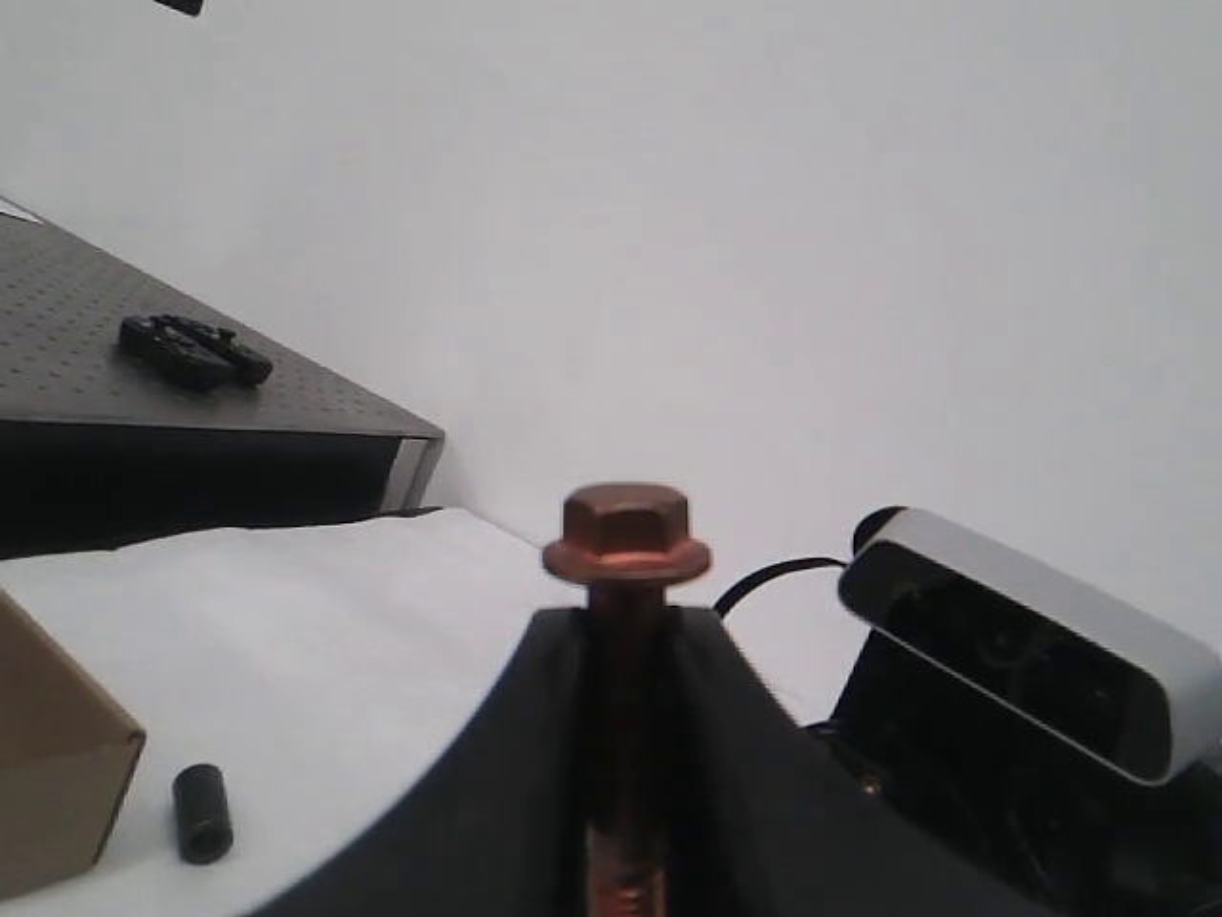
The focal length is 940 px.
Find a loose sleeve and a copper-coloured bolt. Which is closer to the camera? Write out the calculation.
Loose sleeve: pixel (203, 812), depth: about 33.9 cm
Copper-coloured bolt: pixel (625, 537), depth: about 11.1 cm
Depths: 11.1 < 33.9
Closer to the camera: copper-coloured bolt
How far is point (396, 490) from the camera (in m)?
0.867
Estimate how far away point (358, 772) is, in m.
0.424
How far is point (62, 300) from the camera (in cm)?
77.7
